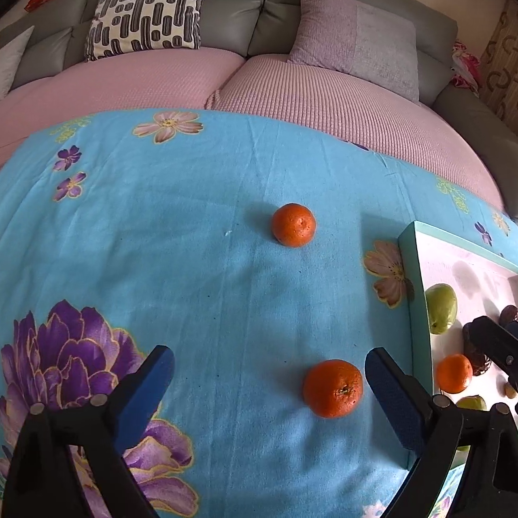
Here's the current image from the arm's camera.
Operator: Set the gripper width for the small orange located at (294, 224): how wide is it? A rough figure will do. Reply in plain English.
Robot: Close to 0.04m.
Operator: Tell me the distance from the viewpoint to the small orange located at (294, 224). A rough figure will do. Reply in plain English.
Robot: 0.19m, roughly.
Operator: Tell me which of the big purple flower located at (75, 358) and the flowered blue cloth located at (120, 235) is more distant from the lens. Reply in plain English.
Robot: I think the flowered blue cloth.
